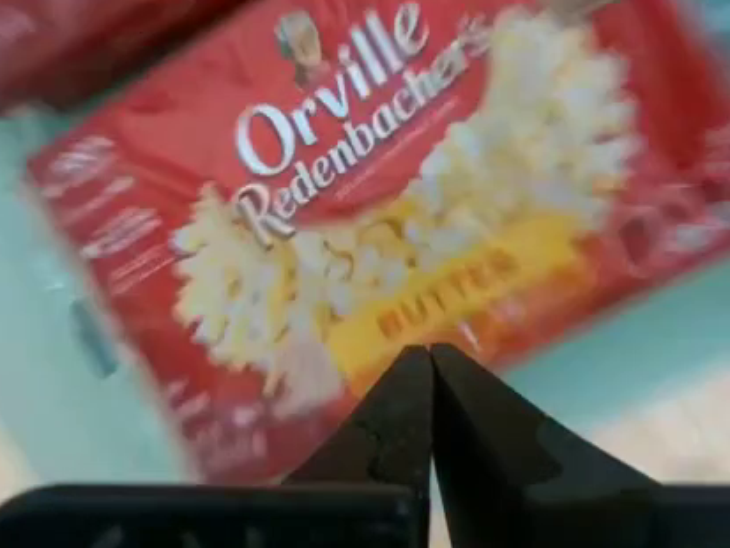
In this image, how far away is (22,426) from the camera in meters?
0.202

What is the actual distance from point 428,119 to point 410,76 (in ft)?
0.034

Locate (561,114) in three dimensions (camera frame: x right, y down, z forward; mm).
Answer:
(42, -34, 121)

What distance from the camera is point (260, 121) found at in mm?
136

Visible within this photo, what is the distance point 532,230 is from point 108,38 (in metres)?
0.114

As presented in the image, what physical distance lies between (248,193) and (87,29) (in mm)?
57

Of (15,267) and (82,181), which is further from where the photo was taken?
(15,267)

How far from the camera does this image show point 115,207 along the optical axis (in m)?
0.143

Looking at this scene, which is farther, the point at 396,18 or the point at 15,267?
the point at 15,267

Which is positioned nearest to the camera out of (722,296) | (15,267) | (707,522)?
(707,522)

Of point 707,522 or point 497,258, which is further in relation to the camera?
point 497,258

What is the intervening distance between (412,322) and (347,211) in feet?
0.099

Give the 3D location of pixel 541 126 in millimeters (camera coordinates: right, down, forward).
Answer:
(38, -32, 123)

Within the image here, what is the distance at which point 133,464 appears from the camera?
201mm

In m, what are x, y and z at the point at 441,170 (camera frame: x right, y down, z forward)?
(0.017, -0.023, 0.129)

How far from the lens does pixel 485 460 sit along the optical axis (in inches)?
2.70

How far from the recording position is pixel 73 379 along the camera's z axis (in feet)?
0.648

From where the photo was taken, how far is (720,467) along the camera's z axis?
0.180 metres

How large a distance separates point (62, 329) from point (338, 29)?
13.9 centimetres

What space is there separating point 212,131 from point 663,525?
0.417 feet

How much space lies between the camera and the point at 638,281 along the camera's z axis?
0.399 ft

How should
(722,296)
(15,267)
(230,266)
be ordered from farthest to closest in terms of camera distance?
1. (15,267)
2. (230,266)
3. (722,296)

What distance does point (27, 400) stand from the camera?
0.658 feet
